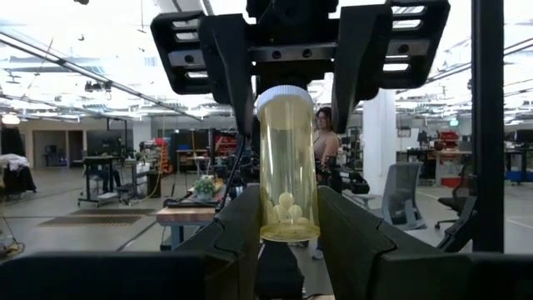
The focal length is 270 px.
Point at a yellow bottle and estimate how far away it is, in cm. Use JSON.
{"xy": [286, 112], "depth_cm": 11.4}
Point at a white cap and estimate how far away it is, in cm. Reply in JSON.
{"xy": [276, 92], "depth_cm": 11.9}
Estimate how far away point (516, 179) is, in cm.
481.3
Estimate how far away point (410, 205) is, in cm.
273.9
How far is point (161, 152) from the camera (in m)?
5.291
